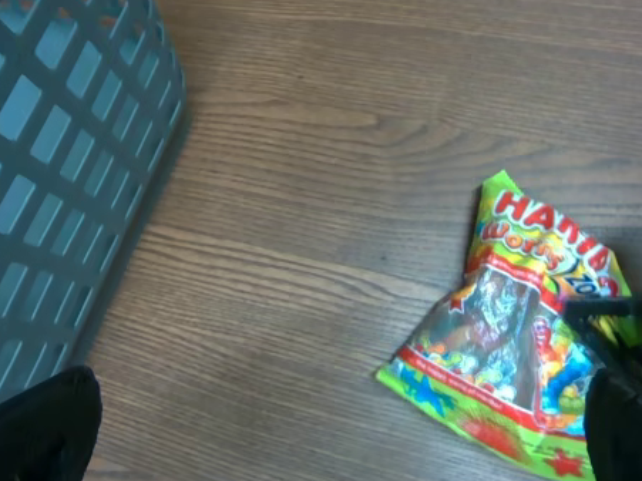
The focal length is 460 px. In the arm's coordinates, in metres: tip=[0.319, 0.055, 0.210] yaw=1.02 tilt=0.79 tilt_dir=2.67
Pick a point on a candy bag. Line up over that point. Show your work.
Candy bag: pixel (491, 366)
Spot straight below the gripper: (360, 393)
Offset right in the image ≈ 0.076 m
Offset up in the image ≈ 0.015 m
Image right, in the arm's axes = (cos(yaw), sin(yaw)) = (cos(1.02), sin(1.02)) = (0.523, 0.852)
Image up, in the arm's axes = (-sin(yaw), cos(yaw)) = (-0.852, 0.523)
Move = offset right · image right + offset up · image up = 0.076 · (0.523, 0.852) + 0.015 · (-0.852, 0.523) = (0.027, 0.073) m
Goal = tip + move = (0.319, 0.055) + (0.027, 0.073) = (0.346, 0.128) m
Distance to move = √(0.027² + 0.073²) = 0.078 m
Lined up before the move (within 0.02 m)? 0.078 ≥ 0.02, so no
